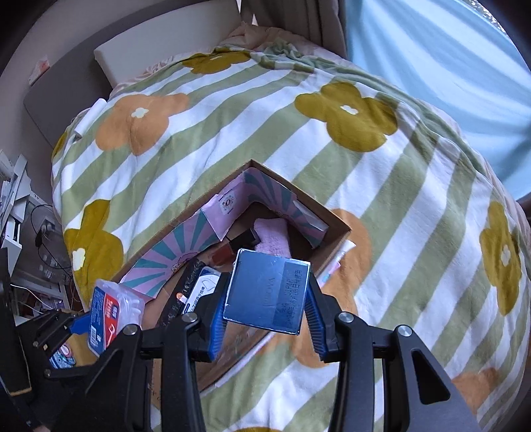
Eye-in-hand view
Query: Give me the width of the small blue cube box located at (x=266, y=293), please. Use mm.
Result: roughly 37 mm
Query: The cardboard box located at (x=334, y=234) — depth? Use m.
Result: Approximately 0.246 m.
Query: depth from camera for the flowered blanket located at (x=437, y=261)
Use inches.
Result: Roughly 10.7 in from the viewpoint.
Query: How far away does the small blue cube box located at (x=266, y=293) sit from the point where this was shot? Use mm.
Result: 92 mm from the camera.
